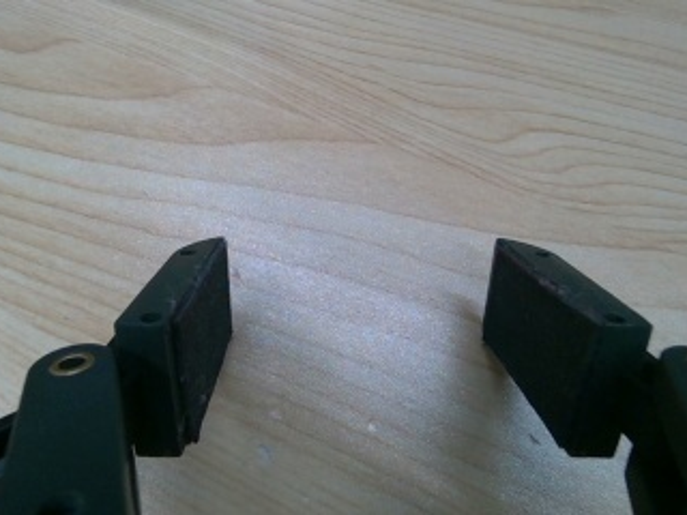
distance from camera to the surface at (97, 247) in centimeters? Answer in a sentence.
The picture puts the surface at (97, 247) at a depth of 11.8 cm.
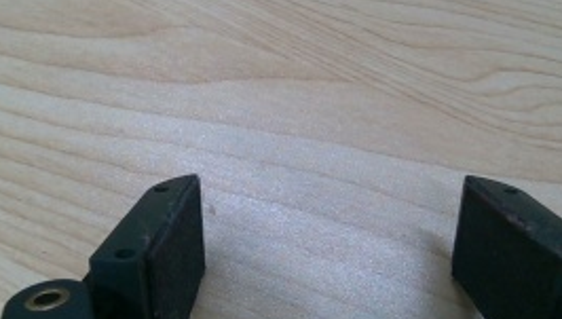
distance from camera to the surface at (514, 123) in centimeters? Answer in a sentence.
The picture puts the surface at (514, 123) at a depth of 13.2 cm.
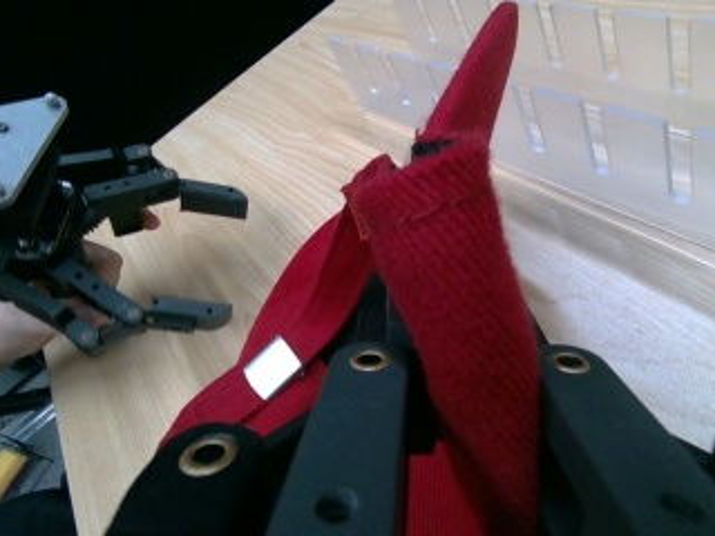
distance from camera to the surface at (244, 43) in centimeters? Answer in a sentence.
The picture puts the surface at (244, 43) at a depth of 87.1 cm.
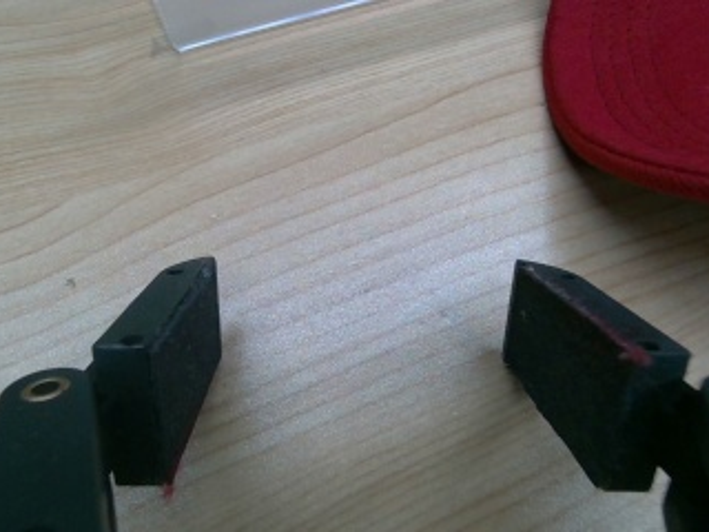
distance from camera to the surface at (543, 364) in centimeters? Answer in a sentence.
The picture puts the surface at (543, 364) at a depth of 11.1 cm.
